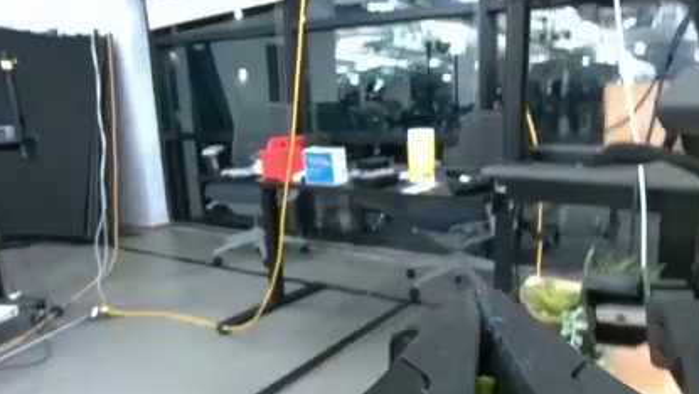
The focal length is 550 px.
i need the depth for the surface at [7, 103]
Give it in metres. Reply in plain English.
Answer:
Close to 3.14 m.
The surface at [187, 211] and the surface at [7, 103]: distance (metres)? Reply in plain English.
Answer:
About 1.89 m, straight-line.
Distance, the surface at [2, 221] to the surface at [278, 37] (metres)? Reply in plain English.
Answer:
2.19 m
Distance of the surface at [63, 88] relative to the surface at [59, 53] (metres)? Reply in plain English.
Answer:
Approximately 0.24 m.
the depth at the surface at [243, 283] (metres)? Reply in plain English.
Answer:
Looks like 3.45 m.
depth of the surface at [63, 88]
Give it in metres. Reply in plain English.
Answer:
That's 4.08 m.
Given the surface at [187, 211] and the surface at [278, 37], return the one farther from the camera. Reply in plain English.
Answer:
The surface at [187, 211] is farther.
